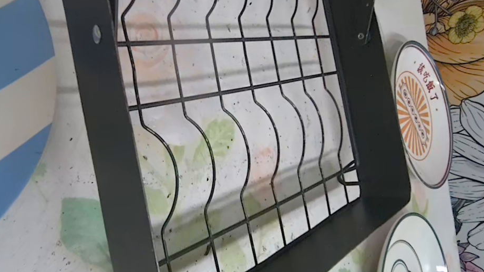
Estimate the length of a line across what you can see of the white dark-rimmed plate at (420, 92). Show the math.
Real span: about 20.4 cm
Edges: (409, 41), (437, 187)
Span in the image = sqrt((437 - 409)^2 + (187 - 41)^2) = 149 px
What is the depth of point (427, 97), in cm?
56.0
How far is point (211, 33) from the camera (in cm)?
28.5
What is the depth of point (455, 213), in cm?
65.5
